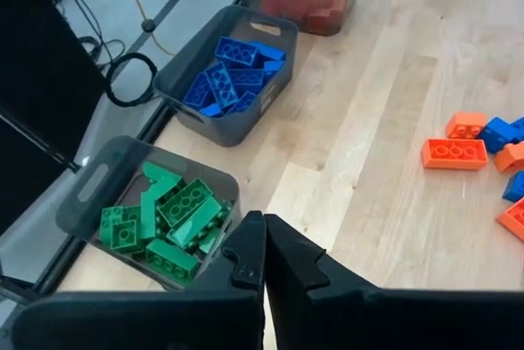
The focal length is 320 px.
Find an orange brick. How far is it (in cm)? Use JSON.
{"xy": [467, 122], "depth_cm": 39.0}
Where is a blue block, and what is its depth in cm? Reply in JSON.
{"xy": [499, 134], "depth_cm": 37.8}
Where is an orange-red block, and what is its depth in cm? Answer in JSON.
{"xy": [518, 157], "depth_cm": 36.0}
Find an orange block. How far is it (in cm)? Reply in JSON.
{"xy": [460, 155], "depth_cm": 39.1}
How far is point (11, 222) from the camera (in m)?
1.476
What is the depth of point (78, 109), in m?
1.592
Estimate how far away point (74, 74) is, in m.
1.537
